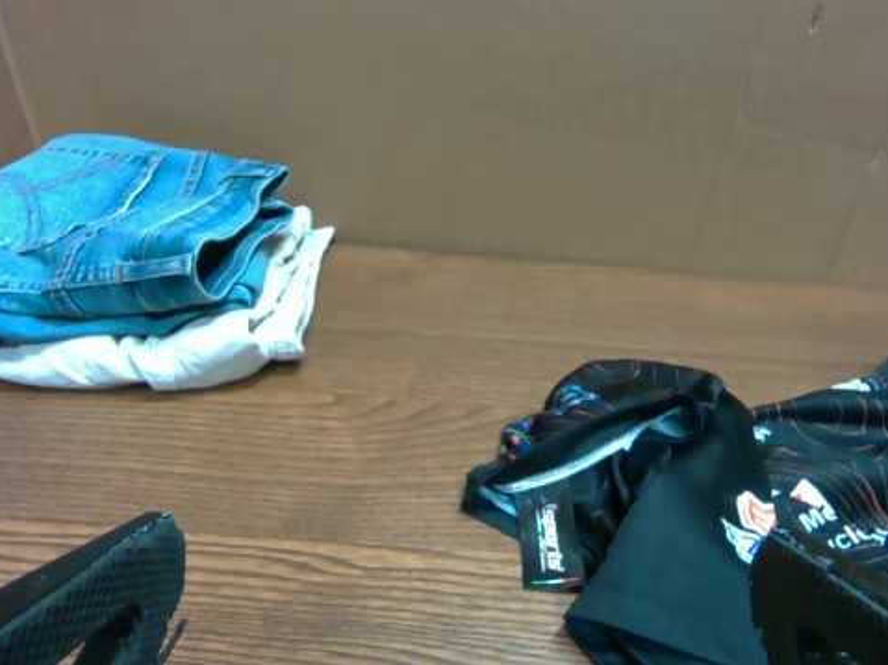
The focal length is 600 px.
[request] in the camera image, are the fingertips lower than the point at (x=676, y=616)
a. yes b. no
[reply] b
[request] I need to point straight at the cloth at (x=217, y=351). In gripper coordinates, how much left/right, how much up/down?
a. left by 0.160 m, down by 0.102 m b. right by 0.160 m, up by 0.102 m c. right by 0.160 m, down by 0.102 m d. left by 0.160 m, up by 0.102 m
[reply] a
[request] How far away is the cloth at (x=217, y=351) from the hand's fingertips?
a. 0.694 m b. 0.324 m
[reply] b
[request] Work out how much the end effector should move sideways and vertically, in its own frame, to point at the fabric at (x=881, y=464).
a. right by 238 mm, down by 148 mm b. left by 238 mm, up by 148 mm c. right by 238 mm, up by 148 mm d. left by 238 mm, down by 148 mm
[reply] a
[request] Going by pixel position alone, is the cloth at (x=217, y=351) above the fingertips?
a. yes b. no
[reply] a
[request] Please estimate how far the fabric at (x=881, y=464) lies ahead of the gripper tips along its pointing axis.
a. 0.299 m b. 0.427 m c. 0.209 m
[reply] c
